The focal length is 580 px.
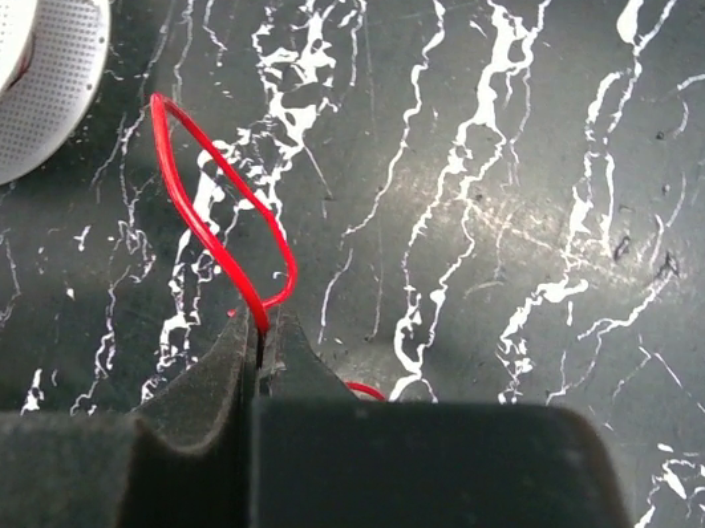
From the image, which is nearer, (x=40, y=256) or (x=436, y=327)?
(x=436, y=327)

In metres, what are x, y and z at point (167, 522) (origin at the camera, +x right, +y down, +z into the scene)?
(-0.015, 0.021, 0.047)

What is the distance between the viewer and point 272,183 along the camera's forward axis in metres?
0.32

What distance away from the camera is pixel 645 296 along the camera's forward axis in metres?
0.29

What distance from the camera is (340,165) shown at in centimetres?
31.5

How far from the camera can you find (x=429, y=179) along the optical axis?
307 millimetres

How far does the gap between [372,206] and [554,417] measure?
279 millimetres

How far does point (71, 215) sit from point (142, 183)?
53 millimetres

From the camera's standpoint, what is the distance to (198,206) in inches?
12.90

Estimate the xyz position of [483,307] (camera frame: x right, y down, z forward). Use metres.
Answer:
(0.066, 0.022, 0.300)

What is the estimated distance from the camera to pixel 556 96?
0.30m

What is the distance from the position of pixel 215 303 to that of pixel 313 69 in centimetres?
14.3

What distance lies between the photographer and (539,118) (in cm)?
29.9

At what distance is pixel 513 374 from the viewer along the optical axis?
0.30 metres

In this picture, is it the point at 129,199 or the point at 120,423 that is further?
the point at 129,199

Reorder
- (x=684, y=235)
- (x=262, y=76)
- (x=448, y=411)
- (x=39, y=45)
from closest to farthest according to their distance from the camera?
(x=448, y=411) → (x=684, y=235) → (x=262, y=76) → (x=39, y=45)

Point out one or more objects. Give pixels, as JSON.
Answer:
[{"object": "red wire", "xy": [205, 235]}]

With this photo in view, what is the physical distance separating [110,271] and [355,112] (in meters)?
0.17
